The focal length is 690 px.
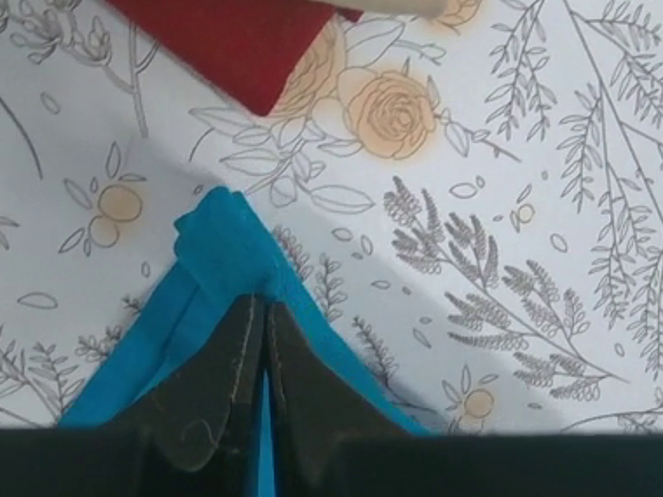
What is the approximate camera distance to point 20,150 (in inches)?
7.53

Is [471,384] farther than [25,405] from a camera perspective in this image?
Yes

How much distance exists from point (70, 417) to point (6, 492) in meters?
0.195

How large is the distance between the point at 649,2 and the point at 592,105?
37 mm

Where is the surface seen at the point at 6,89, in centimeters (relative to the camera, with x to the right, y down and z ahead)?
(-9.3, -4.6, 18.7)

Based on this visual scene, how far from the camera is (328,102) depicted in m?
0.209

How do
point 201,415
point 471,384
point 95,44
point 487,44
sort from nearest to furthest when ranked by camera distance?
1. point 201,415
2. point 95,44
3. point 487,44
4. point 471,384

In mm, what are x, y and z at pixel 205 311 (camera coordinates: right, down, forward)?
(-39, 19, 206)

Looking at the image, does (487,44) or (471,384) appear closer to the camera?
(487,44)

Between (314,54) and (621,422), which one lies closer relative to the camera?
(314,54)

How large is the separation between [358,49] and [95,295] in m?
0.110

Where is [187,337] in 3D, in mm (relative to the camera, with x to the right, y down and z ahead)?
(-44, 27, 206)

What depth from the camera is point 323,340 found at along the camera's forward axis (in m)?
0.220

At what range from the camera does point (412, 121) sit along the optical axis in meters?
0.217

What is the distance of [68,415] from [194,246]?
6.8 cm

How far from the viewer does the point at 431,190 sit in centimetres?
22.3

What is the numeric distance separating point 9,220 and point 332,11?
111 mm

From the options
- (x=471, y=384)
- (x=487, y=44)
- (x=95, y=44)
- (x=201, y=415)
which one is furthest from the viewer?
(x=471, y=384)

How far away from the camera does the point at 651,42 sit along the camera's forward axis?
0.754 feet

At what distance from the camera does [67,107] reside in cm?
19.2

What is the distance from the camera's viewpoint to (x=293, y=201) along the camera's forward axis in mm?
213

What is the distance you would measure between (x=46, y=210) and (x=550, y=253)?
0.536 feet

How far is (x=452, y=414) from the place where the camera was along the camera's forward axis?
9.49 inches
